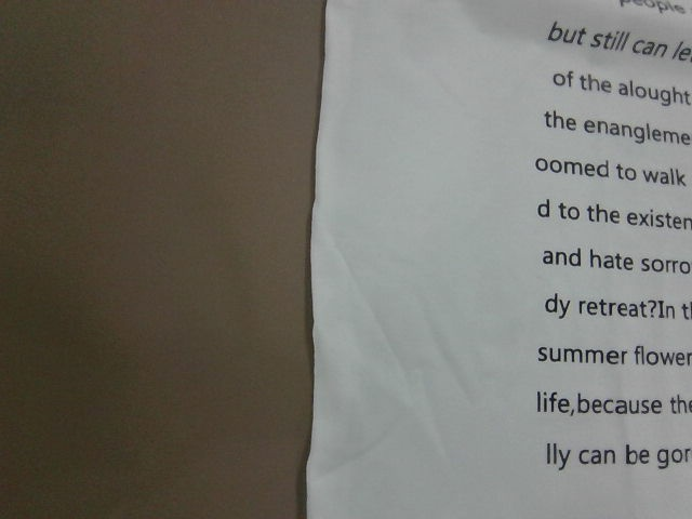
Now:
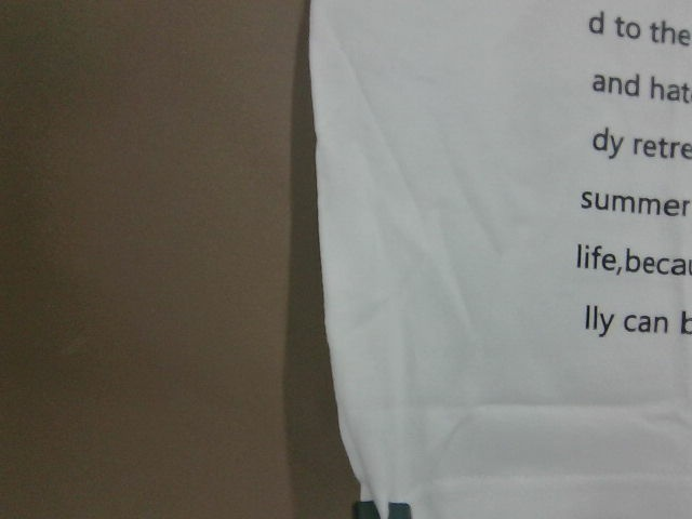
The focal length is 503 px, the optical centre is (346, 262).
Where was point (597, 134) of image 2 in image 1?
[548, 299]
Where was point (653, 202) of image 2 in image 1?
[597, 353]
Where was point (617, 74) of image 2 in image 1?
[563, 249]
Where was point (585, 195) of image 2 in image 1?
[541, 350]
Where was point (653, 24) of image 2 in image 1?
[589, 206]
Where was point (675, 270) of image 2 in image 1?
[618, 410]
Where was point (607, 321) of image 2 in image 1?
[564, 456]
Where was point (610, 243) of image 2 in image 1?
[563, 389]
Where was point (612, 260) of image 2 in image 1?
[566, 403]
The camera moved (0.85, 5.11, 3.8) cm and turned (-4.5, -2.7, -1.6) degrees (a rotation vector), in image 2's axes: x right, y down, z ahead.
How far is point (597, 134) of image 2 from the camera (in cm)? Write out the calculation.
In image 1: (548, 299)
Lens distortion: small
Corrected for the turn = (548, 299) rotated by (4.5, 2.7, 1.6) degrees = (575, 266)
Shift in y = 266 - 134 = 132 px
Pixels from centre = 266 - 262 = 4 px
Depth = (focal length * move down - pixels from centre * move ahead) / shift = (503 * 5.11 - 4 * 3.8) / 132 = (2570.33 - 15.2) / 132 = 2555.13 / 132 = 19.4 cm
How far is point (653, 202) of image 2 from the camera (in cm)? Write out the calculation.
In image 1: (597, 353)
Lens distortion: small
Corrected for the turn = (597, 353) rotated by (4.5, 2.7, 1.6) degrees = (622, 322)
Shift in y = 322 - 202 = 120 px
Pixels from centre = 322 - 262 = 60 px
Depth = (focal length * move down - pixels from centre * move ahead) / shift = (503 * 5.11 - 60 * 3.8) / 120 = (2570.33 - 228) / 120 = 2342.33 / 120 = 19.5 cm
